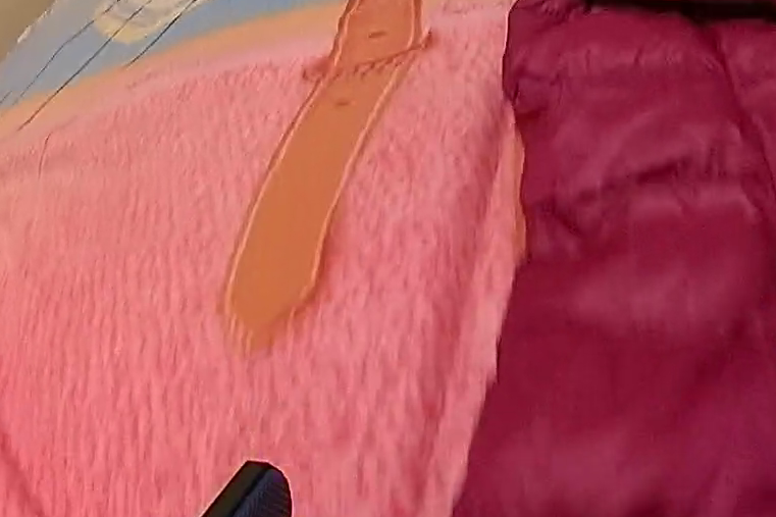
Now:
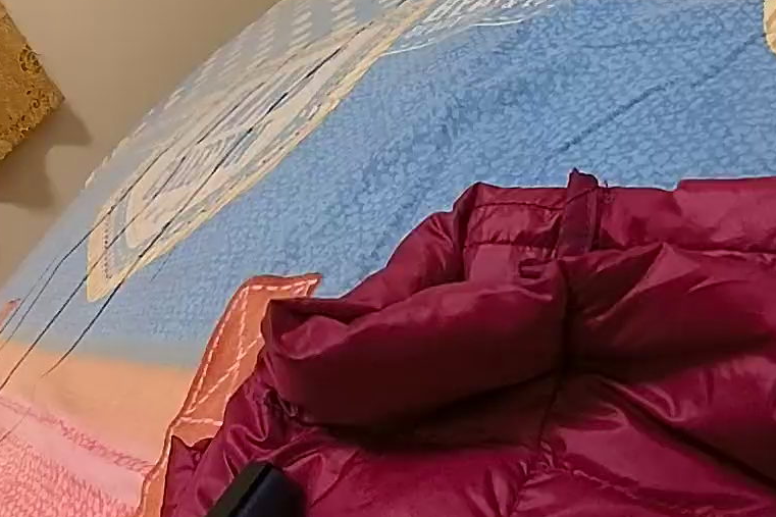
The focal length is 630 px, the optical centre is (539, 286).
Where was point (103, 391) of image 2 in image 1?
[221, 44]
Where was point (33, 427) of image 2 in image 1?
[118, 98]
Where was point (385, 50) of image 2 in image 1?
out of view
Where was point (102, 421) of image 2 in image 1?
[238, 50]
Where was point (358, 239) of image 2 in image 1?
out of view
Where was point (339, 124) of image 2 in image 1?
out of view
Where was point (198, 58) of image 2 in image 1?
out of view
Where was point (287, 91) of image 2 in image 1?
out of view
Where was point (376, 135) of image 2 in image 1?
out of view
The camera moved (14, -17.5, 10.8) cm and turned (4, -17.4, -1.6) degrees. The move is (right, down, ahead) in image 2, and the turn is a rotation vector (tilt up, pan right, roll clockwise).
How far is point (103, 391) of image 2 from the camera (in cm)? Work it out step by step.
Match in image 1: (221, 44)
Lens distortion: too large to triangulate
Depth: about 25.8 cm
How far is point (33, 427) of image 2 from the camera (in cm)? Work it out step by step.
Match in image 1: (118, 98)
Lens distortion: too large to triangulate
Depth: about 26.3 cm
